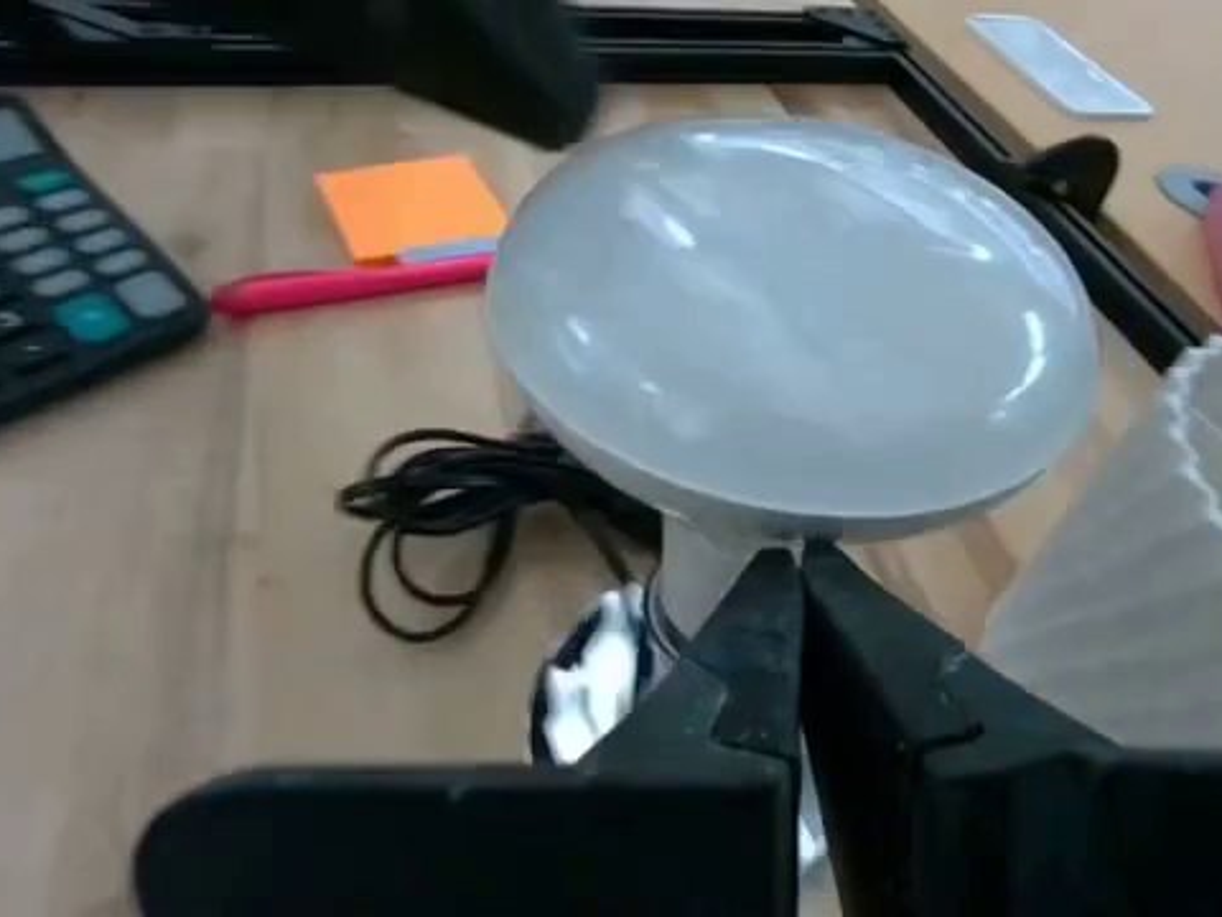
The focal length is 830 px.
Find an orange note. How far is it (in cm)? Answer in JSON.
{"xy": [406, 205], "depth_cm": 39.3}
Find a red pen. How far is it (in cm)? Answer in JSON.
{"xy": [281, 291], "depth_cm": 33.4}
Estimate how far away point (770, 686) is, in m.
0.07
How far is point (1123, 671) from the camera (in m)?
0.20
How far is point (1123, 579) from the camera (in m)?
0.19
